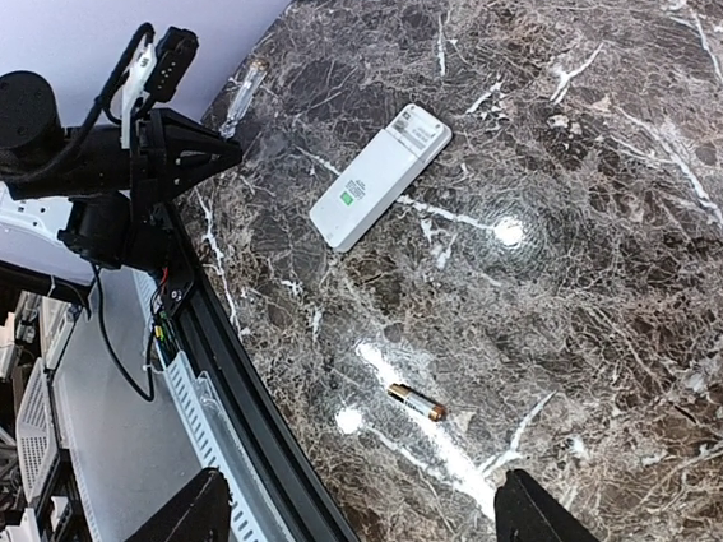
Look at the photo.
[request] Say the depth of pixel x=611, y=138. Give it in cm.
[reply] 26.0cm.
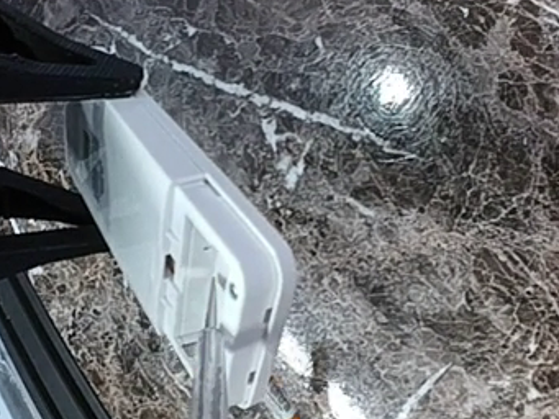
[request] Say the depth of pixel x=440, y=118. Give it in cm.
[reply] 26.1cm.
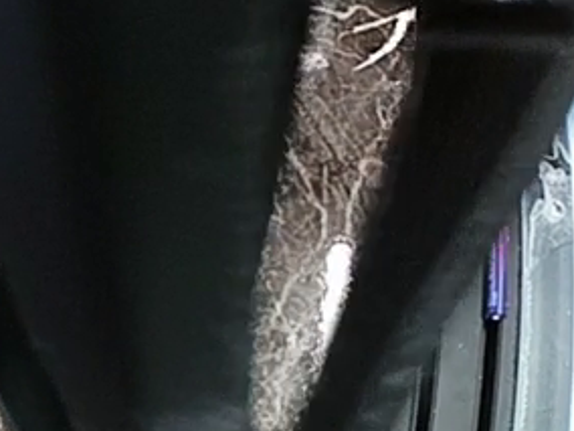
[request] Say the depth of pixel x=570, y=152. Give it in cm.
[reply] 34.0cm.
